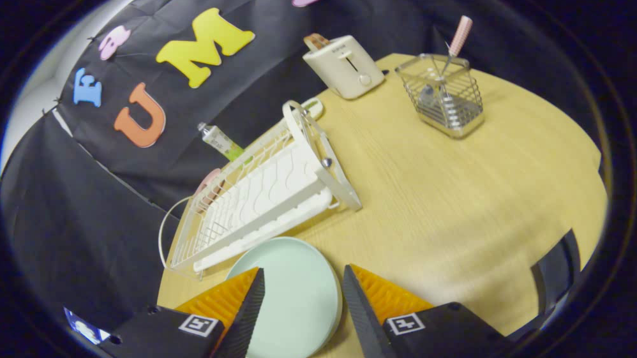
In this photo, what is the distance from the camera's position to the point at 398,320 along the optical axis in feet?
0.20

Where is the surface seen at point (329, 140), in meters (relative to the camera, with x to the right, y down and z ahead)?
(0.023, -0.089, 0.409)

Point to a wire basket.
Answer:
(444, 95)

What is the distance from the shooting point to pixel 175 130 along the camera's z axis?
72.5 centimetres

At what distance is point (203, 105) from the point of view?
2.272ft

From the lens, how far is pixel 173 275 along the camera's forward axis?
0.46 meters

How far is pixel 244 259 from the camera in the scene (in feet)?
0.89

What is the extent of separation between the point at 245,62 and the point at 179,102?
13.14 inches

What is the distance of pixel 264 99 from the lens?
2.381 ft

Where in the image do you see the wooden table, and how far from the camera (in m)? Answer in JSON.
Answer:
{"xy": [454, 210], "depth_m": 0.158}

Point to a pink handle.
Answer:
(457, 41)

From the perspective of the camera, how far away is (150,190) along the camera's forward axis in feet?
2.87

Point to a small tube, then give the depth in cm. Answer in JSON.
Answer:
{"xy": [219, 141], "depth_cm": 55.3}

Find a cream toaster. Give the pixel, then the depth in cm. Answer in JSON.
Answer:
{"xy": [345, 66], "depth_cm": 39.6}

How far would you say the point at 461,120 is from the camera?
18.9cm

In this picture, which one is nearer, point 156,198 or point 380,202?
point 380,202

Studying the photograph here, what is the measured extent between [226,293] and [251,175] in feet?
1.39

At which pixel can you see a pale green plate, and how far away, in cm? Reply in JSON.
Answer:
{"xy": [291, 302], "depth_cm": 19.0}

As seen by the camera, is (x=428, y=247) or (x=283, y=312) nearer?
(x=428, y=247)

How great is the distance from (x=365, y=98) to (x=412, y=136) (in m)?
0.26

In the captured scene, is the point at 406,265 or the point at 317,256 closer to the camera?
the point at 406,265

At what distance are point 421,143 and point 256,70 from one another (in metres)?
0.69

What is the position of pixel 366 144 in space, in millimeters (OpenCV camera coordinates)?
(76, -63, 320)
